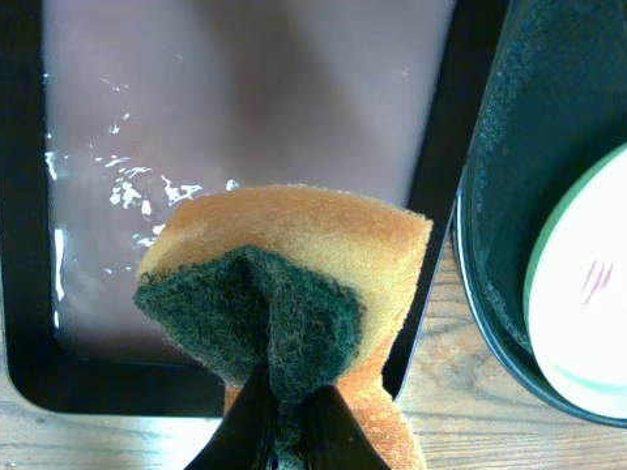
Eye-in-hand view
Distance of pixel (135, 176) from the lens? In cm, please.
19.7 centimetres.
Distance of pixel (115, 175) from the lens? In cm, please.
19.5 centimetres.
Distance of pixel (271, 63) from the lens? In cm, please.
19.0 centimetres.
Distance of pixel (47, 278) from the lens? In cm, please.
20.3 centimetres.
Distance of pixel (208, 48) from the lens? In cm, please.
18.4 centimetres.
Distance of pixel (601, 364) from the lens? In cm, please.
27.4 centimetres.
